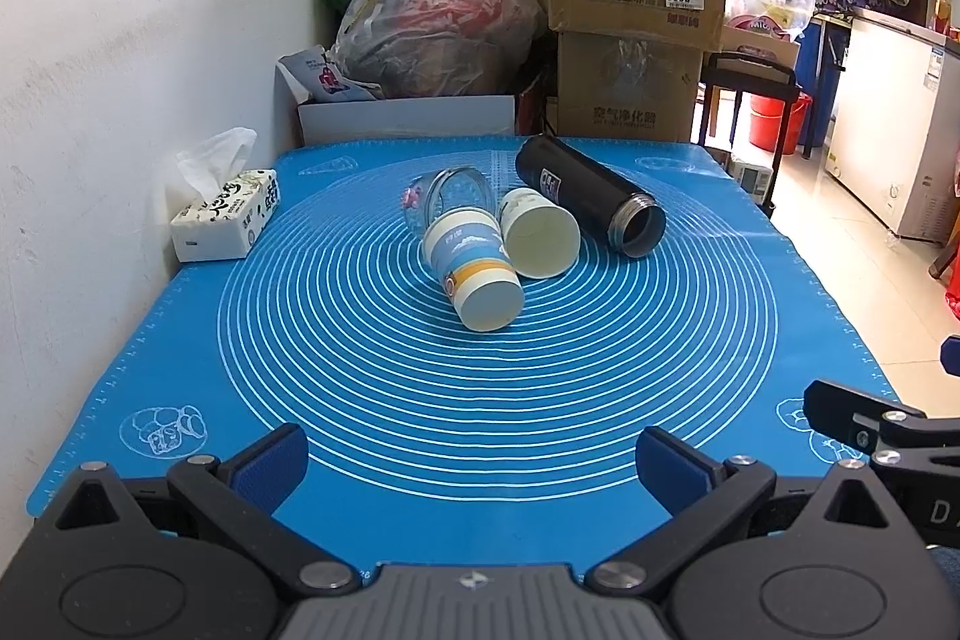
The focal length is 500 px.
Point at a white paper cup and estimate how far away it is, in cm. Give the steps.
Position in the image: (463, 252)
Endpoints: (450, 212), (493, 330)
Apparent span = sqrt((493 - 450)^2 + (330 - 212)^2) = 126 px
Actual span ≈ 10.3 cm
Distance from the camera = focal length * actual span / apparent span = 500 * 10.3 / 126 = 40.9 cm
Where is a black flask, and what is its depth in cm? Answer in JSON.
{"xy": [612, 209], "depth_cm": 43.8}
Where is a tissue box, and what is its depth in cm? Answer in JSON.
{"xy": [222, 227], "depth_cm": 46.2}
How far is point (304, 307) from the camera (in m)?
0.419
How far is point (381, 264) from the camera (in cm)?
46.7
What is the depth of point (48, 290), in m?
0.301
